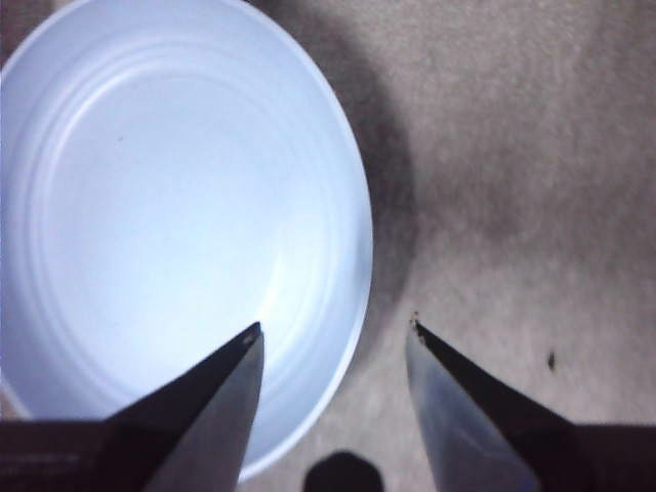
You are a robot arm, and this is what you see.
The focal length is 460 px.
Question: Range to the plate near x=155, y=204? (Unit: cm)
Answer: 20.7 cm from the camera.

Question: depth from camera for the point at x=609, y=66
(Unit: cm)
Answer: The point at x=609, y=66 sits about 14.9 cm away.

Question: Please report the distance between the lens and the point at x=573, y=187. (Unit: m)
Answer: 0.154 m.

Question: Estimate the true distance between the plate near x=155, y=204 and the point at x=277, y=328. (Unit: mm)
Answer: Estimated: 79 mm.

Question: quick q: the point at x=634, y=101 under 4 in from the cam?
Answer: No

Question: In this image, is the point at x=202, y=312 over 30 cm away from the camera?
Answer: No

